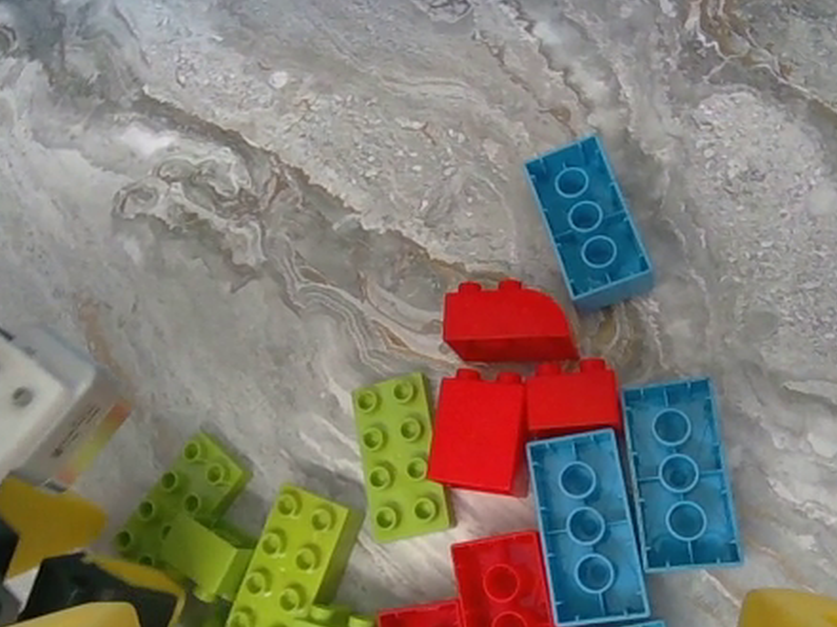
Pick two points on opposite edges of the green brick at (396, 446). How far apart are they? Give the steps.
Real size ≈ 6.3 cm
Edges: (384, 381), (414, 534)
Size in pixels = √((414 - 384)² + (534 - 381)²) = 156 px
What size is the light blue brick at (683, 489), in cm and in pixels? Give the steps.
Real size ≈ 6.3 cm
Edges: (670, 381), (693, 566)
Size in pixels = √((693 - 670)² + (566 - 381)²) = 186 px
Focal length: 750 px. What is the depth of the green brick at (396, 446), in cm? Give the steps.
Depth = focal length × real size / size in pixels = 750 × 6.3 / 156 = 30.3 cm
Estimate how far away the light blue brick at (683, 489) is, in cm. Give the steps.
Depth = focal length × real size / size in pixels = 750 × 6.3 / 186 = 25.4 cm
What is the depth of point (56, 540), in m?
0.302
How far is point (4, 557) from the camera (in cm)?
23.5
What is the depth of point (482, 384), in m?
0.271
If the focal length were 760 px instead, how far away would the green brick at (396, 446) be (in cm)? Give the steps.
Depth = focal length × real size / size in pixels = 760 × 6.3 / 156 = 30.7 cm
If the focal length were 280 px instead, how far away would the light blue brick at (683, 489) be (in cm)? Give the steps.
Depth = focal length × real size / size in pixels = 280 × 6.3 / 186 = 9.5 cm
